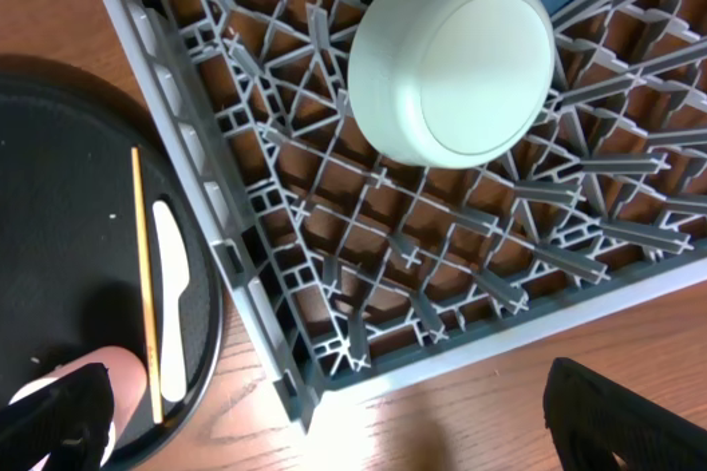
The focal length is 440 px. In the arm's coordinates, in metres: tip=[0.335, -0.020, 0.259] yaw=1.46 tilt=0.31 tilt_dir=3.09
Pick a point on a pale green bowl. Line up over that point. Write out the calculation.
Pale green bowl: pixel (451, 74)
Where the gripper would land: (332, 243)
Error right in the picture ≈ 0.060 m
Error up in the picture ≈ 0.103 m
Picture right, in the arm's axes = (cos(yaw), sin(yaw)) = (cos(1.46), sin(1.46)) = (0.111, 0.994)
Picture up, in the arm's axes = (-sin(yaw), cos(yaw)) = (-0.994, 0.111)
Move = error right * picture right + error up * picture up = 0.060 * (0.111, 0.994) + 0.103 * (-0.994, 0.111) = (-0.096, 0.071) m
New position = tip + move = (0.335, -0.020) + (-0.096, 0.071) = (0.239, 0.051) m
Distance to move = sqrt((-0.096)^2 + 0.071^2) = 0.119 m
Already lined up (within 0.02 m)? 0.119 >= 0.02, so no
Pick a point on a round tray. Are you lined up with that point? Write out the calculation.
Round tray: pixel (8, 242)
Where the gripper would land: (332, 243)
Error right in the picture ≈ -0.276 m
Error up in the picture ≈ -0.003 m
Picture right, in the arm's axes = (cos(yaw), sin(yaw)) = (cos(1.46), sin(1.46)) = (0.111, 0.994)
Picture up, in the arm's axes = (-sin(yaw), cos(yaw)) = (-0.994, 0.111)
Move = error right * picture right + error up * picture up = -0.276 * (0.111, 0.994) + (-0.003) * (-0.994, 0.111) = (-0.028, -0.275) m
New position = tip + move = (0.335, -0.020) + (-0.028, -0.275) = (0.307, -0.295) m
Distance to move = sqrt((-0.028)^2 + (-0.275)^2) = 0.276 m
Lined up (within 0.02 m)? 0.276 >= 0.02, so no
